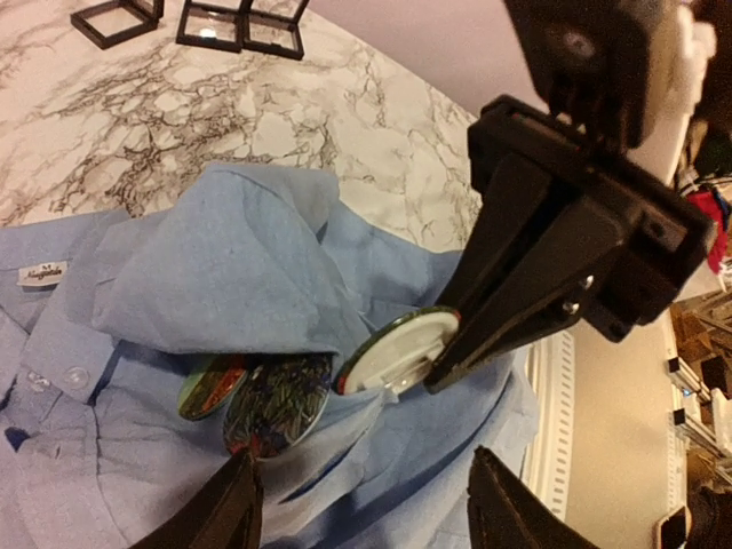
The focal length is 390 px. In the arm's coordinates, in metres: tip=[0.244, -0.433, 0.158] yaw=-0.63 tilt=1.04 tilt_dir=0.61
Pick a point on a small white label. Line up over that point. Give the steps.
Small white label: at (47, 273)
Where the gripper would land: (329, 471)
Error right in the picture: about -0.140 m
Error up in the picture: about 0.087 m
Picture right, in the arm's axes = (cos(yaw), sin(yaw)) = (cos(-0.63), sin(-0.63)) = (0.808, -0.589)
Picture up, in the arm's axes = (-sin(yaw), cos(yaw)) = (0.589, 0.808)
Move = error right * picture right + error up * picture up = -0.140 * (0.808, -0.589) + 0.087 * (0.589, 0.808) = (-0.062, 0.153) m
Target = tip + move = (0.244, -0.433) + (-0.062, 0.153) = (0.182, -0.280) m
Distance to move = sqrt((-0.062)^2 + 0.153^2) = 0.165 m
Lined up to begin with (within 0.02 m)? 0.165 >= 0.02, so no
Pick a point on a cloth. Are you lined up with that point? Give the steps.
Cloth: at (257, 263)
Where the gripper would land: (329, 471)
Error right in the picture: about -0.030 m
Error up in the picture: about 0.062 m
Picture right, in the arm's axes = (cos(yaw), sin(yaw)) = (cos(-0.63), sin(-0.63)) = (0.808, -0.589)
Picture up, in the arm's axes = (-sin(yaw), cos(yaw)) = (0.589, 0.808)
Move = error right * picture right + error up * picture up = -0.030 * (0.808, -0.589) + 0.062 * (0.589, 0.808) = (0.012, 0.068) m
Target = tip + move = (0.244, -0.433) + (0.012, 0.068) = (0.256, -0.365) m
Distance to move = sqrt(0.012^2 + 0.068^2) = 0.069 m
Lined up (within 0.02 m)? 0.069 >= 0.02, so no
